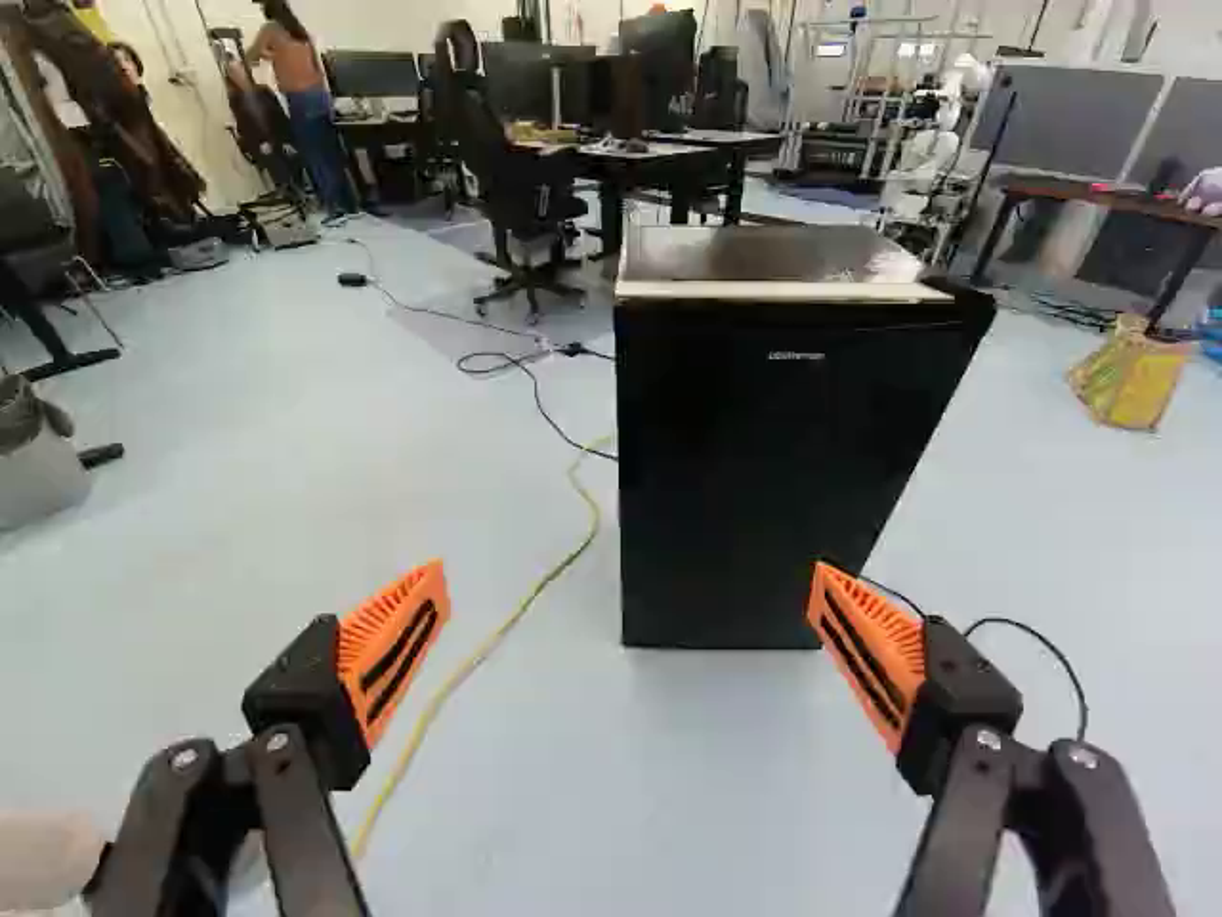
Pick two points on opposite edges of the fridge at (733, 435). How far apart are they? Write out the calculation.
Real span ≈ 44.7 cm
Opposite edges: (618, 431), (929, 442)
Apparent span = √((929 − 618)² + (442 − 431)²) = 311 px
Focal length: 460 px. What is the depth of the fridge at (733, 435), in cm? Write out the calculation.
Depth = focal length × real span / apparent span = 460 × 44.7 / 311 = 66.1 cm
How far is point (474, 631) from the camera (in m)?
1.081
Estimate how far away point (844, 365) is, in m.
0.579
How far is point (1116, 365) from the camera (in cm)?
172.9
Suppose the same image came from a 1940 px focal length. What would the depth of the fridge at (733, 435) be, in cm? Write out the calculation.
Depth = focal length × real span / apparent span = 1940 × 44.7 / 311 = 278.8 cm
